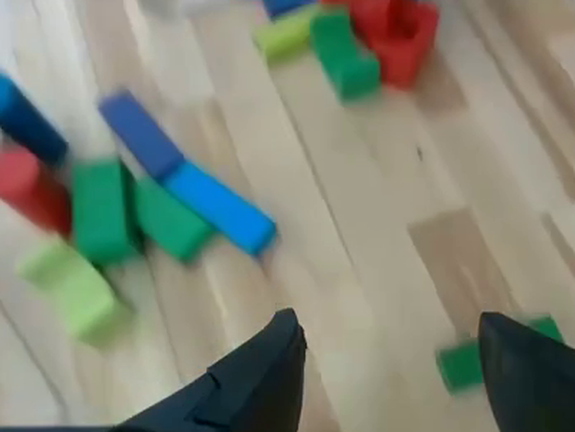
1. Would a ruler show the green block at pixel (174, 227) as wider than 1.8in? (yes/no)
no
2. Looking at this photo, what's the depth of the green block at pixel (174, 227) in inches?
roughly 11.4in
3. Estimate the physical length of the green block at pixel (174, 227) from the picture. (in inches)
roughly 2.1in
